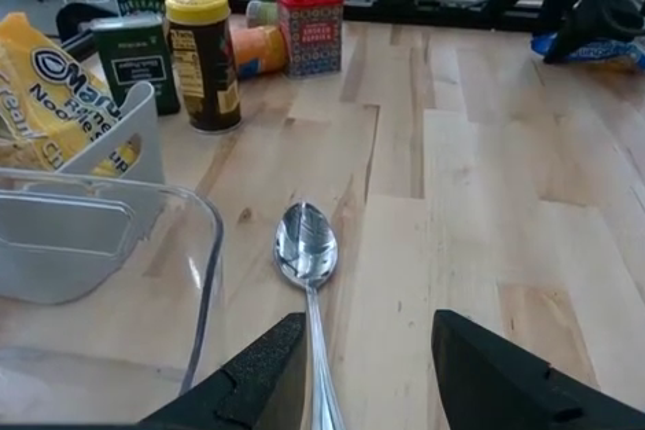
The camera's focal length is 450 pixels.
the spoon at (x=309, y=275) left/right of gripper:
left
the spoon at (x=309, y=275) depth estimate:
0.26 metres
